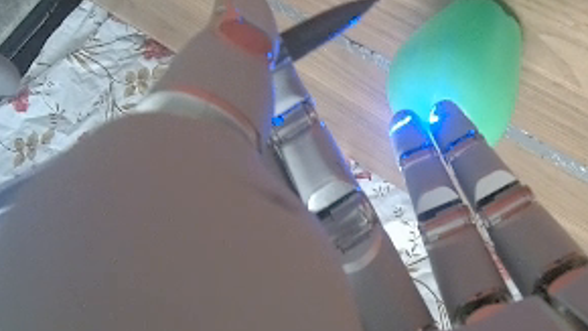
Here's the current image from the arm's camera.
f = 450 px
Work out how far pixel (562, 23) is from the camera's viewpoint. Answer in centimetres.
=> 21.2 centimetres
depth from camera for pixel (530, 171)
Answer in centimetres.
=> 33.8 centimetres
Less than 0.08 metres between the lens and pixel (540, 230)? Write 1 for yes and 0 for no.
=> 0
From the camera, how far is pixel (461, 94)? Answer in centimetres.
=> 21.3 centimetres
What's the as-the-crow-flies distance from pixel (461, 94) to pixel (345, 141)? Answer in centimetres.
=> 35.5 centimetres
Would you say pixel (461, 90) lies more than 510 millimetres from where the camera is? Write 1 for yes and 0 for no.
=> 0
